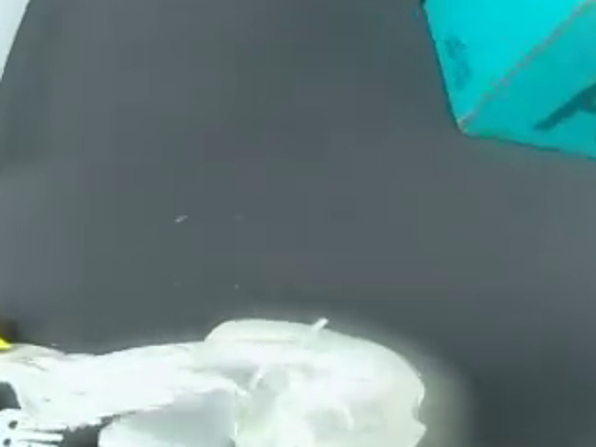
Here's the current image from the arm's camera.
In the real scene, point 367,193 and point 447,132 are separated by 0.081 m, point to point.
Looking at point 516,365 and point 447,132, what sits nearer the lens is point 516,365.
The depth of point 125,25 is 0.277 m.
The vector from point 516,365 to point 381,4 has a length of 0.302 m.
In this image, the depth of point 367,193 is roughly 0.257 m.
